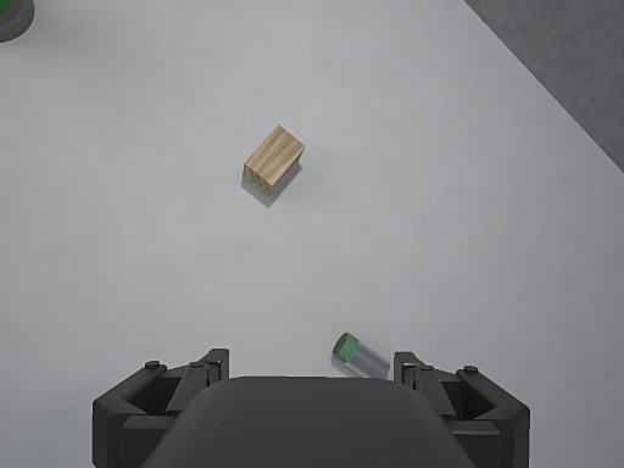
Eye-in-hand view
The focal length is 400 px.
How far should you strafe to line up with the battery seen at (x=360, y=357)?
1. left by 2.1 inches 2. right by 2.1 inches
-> 2
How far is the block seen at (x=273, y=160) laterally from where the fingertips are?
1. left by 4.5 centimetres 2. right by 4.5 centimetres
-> 1
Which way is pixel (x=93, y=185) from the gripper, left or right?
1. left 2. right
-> 1
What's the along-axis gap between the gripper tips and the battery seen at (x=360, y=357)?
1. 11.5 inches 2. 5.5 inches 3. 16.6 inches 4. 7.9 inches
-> 1
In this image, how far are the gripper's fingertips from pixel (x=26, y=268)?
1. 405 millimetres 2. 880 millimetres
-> 1
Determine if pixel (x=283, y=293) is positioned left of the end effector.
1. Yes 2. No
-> 1
